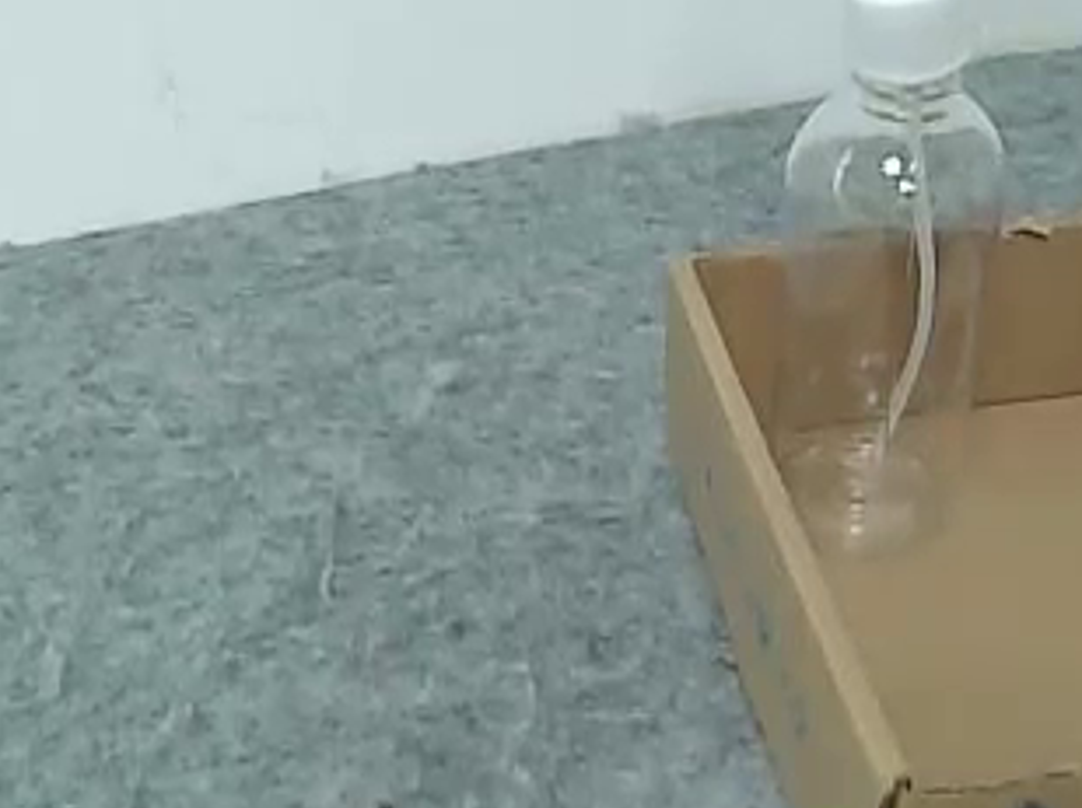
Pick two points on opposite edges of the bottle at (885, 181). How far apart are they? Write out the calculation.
Actual size ≈ 3.9 cm
Edges: (785, 175), (998, 188)
Size in pixels = √((998 − 785)² + (188 − 175)²) = 213 px
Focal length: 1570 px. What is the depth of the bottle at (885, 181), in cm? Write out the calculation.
Distance = focal length × actual size / size in pixels = 1570 × 3.9 / 213 = 28.7 cm
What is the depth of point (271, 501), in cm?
34.3
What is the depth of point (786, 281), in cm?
31.7
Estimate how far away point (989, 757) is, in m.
0.294
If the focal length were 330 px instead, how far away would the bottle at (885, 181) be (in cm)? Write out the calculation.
Distance = focal length × actual size / size in pixels = 330 × 3.9 / 213 = 6.0 cm
